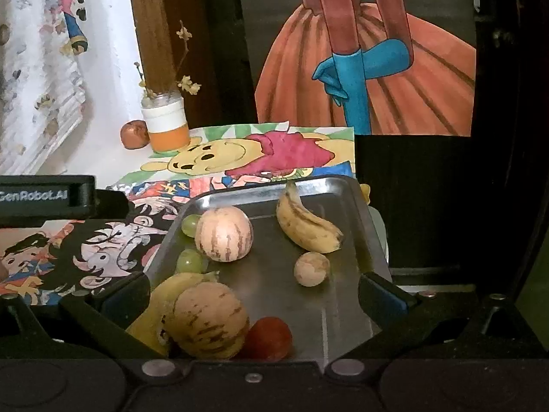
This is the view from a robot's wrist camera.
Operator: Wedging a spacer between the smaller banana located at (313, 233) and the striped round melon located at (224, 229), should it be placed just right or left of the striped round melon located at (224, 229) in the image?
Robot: right
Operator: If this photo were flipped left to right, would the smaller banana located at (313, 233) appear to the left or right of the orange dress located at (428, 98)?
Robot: right
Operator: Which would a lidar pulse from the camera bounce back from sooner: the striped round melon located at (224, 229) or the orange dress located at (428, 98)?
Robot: the striped round melon
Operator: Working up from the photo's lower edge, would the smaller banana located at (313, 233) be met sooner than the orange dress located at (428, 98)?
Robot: yes
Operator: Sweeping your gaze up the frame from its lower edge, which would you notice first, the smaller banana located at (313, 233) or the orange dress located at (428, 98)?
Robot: the smaller banana
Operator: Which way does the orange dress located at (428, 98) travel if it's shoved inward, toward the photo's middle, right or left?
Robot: left
